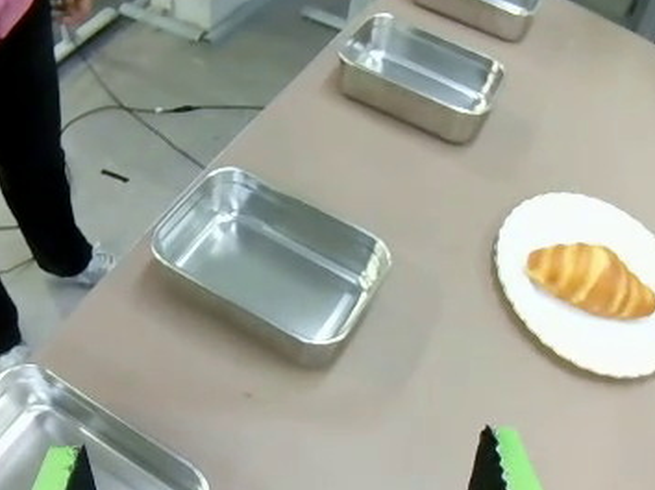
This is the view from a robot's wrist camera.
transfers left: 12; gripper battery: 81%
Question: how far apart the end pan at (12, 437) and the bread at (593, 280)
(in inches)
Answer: roughly 20.9 in

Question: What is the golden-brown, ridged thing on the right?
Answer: It looks like a croissant.

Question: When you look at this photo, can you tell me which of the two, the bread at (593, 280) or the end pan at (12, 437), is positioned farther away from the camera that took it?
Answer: the bread

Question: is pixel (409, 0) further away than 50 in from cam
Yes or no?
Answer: no

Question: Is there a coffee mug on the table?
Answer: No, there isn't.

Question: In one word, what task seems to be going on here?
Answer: Sorting

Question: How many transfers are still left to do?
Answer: There are 12 transfers left.

